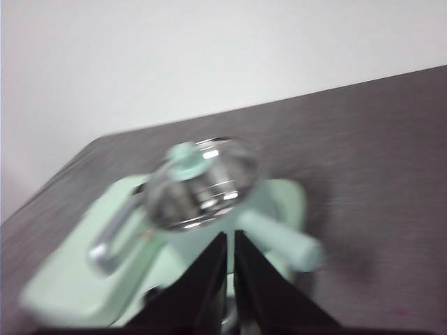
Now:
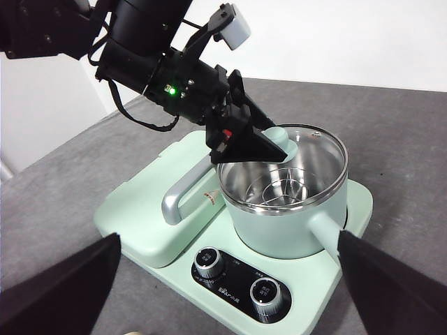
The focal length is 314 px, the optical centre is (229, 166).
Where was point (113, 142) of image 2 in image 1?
[40, 220]
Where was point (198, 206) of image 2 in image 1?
[135, 249]
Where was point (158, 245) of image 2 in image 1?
[98, 302]
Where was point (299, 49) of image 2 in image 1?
[206, 84]
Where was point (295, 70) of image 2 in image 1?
[208, 103]
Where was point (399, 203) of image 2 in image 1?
[327, 188]
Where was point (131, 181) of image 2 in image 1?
[60, 248]
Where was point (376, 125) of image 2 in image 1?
[290, 129]
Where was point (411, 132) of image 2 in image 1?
[320, 127]
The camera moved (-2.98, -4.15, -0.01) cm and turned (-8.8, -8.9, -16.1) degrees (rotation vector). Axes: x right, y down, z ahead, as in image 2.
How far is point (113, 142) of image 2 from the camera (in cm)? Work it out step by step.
Match in image 1: (40, 220)
Lens distortion: small
Corrected for the turn = (40, 220) rotated by (8.8, 8.9, 16.1) degrees = (101, 126)
Parallax in y = 126 - 142 = -16 px
Pixels from centre = 126 - 166 = -40 px
Depth = (focal length * move down - pixels from centre * move ahead) / parallax = (314 * (-4.15) - (-40) * (-0.01)) / (-16) = (-1303.1 - 0.4) / (-16) = -1303.5 / (-16) = 81.5 cm
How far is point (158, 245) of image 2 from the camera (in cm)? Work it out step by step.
Match in image 1: (98, 302)
Lens distortion: small
Corrected for the turn = (98, 302) rotated by (8.8, 8.9, 16.1) degrees = (133, 212)
Parallax in y = 212 - 245 = -33 px
Pixels from centre = 212 - 166 = 46 px
Depth = (focal length * move down - pixels from centre * move ahead) / parallax = (314 * (-4.15) - 46 * (-0.01)) / (-33) = (-1303.1 - (-0.46)) / (-33) = -1302.64 / (-33) = 39.5 cm
